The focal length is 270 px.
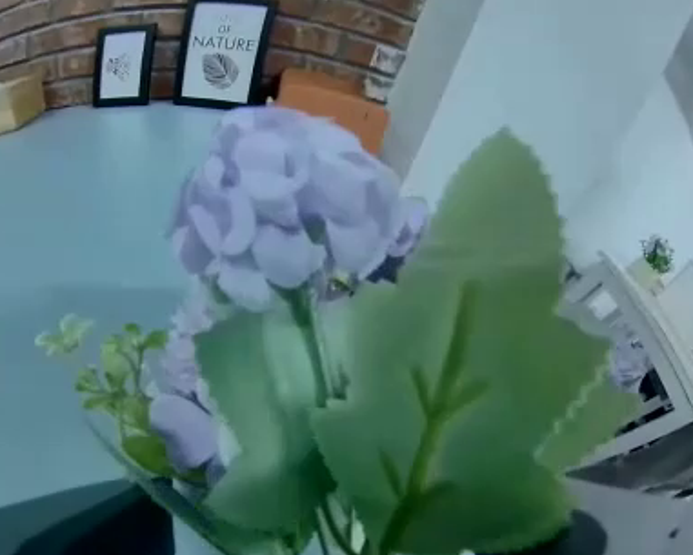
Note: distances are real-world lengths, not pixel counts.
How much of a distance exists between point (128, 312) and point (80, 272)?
0.06 metres

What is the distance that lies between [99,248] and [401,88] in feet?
1.85

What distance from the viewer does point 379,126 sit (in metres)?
0.38

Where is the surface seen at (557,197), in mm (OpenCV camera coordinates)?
(474, -198, 547)

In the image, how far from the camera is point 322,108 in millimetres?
349

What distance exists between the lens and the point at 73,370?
0.386 feet

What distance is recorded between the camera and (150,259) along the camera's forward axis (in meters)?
0.18

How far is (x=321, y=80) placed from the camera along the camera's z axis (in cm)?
46.9

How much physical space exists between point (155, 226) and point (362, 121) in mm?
305

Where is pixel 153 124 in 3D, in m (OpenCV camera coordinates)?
(-0.285, -0.248, 0.348)

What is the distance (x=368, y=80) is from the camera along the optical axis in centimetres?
52.5

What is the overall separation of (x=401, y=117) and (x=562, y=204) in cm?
41.9

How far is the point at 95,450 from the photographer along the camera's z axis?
8.4cm

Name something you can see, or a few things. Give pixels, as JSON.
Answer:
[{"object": "flowers", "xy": [290, 215]}]

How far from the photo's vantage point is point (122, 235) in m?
0.18
